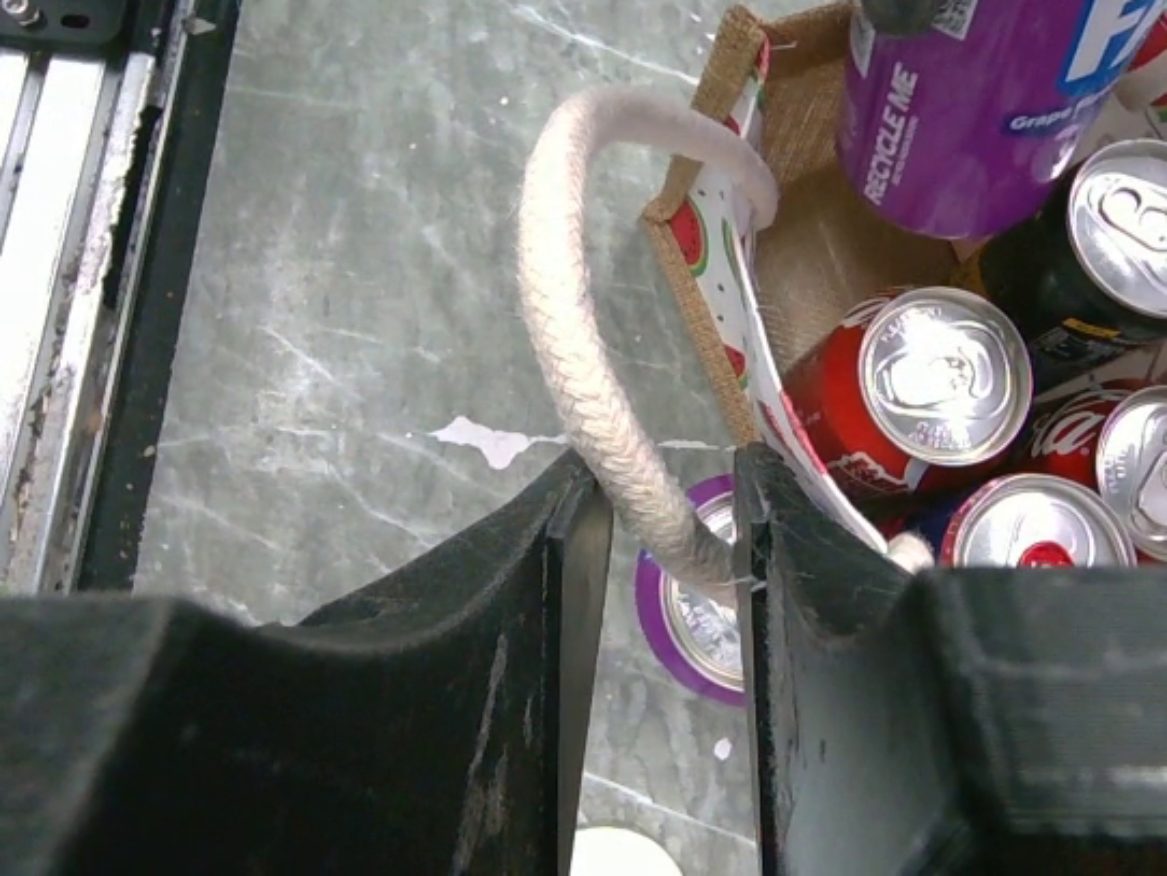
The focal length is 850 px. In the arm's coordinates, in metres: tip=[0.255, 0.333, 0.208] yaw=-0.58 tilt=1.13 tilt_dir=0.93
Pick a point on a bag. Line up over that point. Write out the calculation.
Bag: at (642, 472)
Spot straight below the gripper: (632, 515)
Gap right in the picture ≈ -0.009 m
Gap up in the picture ≈ -0.007 m (measured in the arm's xy plane; from this camera angle, the point appears above the landing spot)
Picture right, in the arm's axes = (cos(yaw), sin(yaw)) = (cos(-0.58), sin(-0.58)) = (0.836, -0.548)
Picture up, in the arm's axes = (-sin(yaw), cos(yaw)) = (0.548, 0.836)
Move = gap right · picture right + gap up · picture up = -0.009 · (0.836, -0.548) + (-0.007) · (0.548, 0.836) = (-0.011, -0.001) m
Goal = tip + move = (0.255, 0.333) + (-0.011, -0.001) = (0.244, 0.332) m
Distance to move = √((-0.011)² + (-0.001)²) = 0.011 m
Lined up before the move (within 0.02 m)? 0.011 < 0.02, so yes
